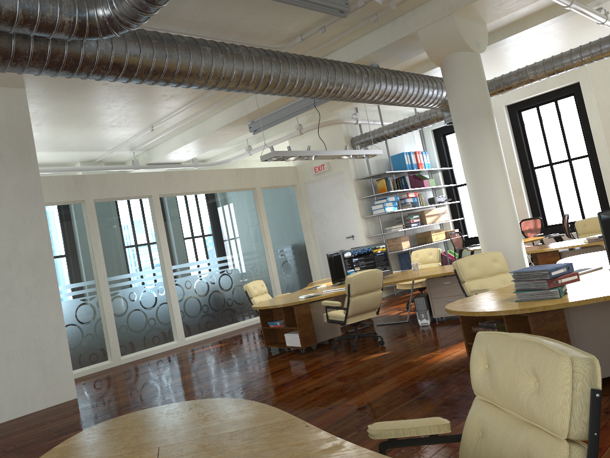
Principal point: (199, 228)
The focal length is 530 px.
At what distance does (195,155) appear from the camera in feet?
42.3

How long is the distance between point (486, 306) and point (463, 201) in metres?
16.5

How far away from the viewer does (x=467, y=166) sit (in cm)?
731

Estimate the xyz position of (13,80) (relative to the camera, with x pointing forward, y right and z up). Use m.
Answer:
(7.23, -2.55, 2.03)

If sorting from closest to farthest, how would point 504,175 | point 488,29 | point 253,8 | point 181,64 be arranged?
point 181,64
point 253,8
point 504,175
point 488,29

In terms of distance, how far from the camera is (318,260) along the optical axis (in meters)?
13.2

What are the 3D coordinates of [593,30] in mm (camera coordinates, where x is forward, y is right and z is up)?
(9861, 7346, 3709)

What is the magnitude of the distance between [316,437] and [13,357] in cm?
567

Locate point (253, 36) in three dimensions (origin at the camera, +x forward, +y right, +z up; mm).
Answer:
(7286, 745, 2650)

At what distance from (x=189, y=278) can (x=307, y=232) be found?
3861 millimetres

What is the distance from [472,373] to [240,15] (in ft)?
18.1

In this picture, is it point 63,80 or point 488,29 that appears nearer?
point 63,80

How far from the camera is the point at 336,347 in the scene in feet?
23.7

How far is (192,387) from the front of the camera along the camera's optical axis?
6.60 metres

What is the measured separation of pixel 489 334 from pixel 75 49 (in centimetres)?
377

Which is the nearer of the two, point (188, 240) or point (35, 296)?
point (35, 296)

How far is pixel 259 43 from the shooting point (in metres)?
7.57

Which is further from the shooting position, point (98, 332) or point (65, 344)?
point (98, 332)

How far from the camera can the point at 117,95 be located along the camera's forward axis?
8599mm

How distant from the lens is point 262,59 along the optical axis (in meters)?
5.88

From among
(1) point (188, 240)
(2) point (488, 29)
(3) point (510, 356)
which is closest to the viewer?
(3) point (510, 356)

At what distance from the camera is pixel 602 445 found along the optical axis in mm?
3128

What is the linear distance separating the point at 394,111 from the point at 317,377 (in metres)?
9.70
